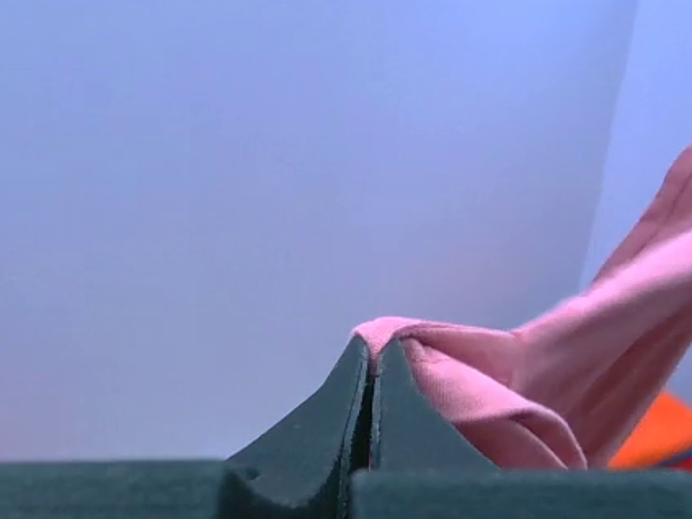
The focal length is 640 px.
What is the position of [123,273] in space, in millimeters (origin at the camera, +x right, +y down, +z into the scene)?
(-242, 16, 721)

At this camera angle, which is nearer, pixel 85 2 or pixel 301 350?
pixel 85 2

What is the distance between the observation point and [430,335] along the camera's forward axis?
6.16 inches

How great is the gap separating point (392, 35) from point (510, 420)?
67.8cm

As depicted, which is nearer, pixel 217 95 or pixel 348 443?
pixel 348 443

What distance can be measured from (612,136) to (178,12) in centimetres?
68.0

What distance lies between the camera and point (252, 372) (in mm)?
845

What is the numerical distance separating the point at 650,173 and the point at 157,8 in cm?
71.8

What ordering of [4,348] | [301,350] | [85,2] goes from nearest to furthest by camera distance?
[85,2]
[4,348]
[301,350]

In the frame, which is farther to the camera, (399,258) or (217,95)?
(399,258)

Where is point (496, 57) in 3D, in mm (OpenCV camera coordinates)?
(199, -266, 833)

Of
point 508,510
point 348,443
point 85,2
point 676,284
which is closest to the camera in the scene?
point 508,510

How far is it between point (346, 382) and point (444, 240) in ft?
2.66

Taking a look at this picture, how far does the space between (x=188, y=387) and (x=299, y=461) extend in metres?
0.77

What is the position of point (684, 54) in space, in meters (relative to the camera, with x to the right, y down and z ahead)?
(0.473, -0.287, 0.855)

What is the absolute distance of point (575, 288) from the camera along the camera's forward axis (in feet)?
3.56

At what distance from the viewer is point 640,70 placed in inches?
36.35

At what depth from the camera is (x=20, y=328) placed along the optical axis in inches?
27.33

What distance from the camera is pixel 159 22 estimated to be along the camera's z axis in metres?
0.64

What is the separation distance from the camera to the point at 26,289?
0.68 m

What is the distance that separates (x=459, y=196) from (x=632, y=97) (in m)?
0.32

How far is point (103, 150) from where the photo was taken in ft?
2.18

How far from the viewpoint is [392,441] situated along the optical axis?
0.09 meters
